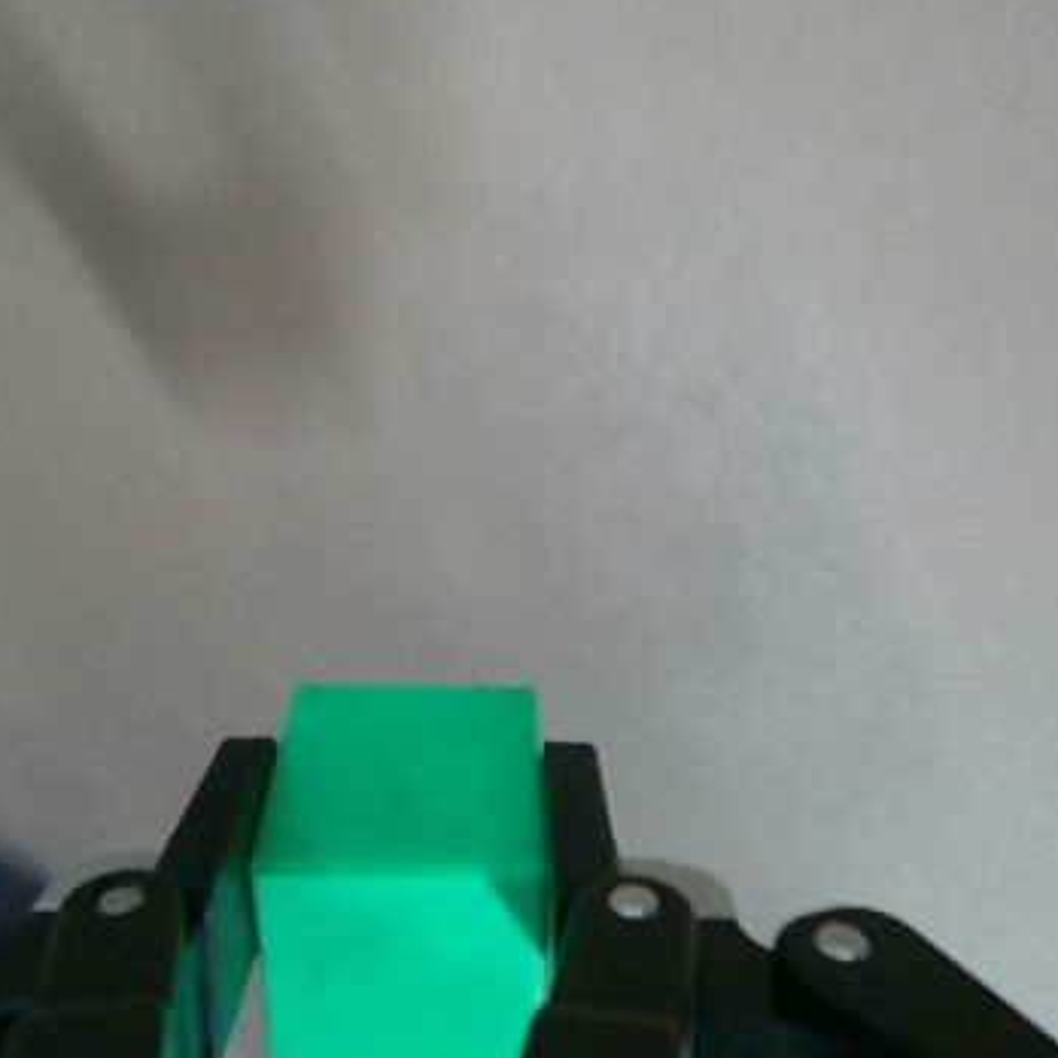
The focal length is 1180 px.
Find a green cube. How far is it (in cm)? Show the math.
Pixel: (399, 849)
Endpoints: (256, 877), (548, 877)
Apparent span = 548 − 256 = 292 px
True span ≈ 3.2 cm
Depth = focal length × true span ÷ apparent span = 1180 × 3.2 ÷ 292 = 12.9 cm
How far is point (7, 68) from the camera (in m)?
0.22
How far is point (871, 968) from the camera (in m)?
0.10
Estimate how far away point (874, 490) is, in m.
0.26
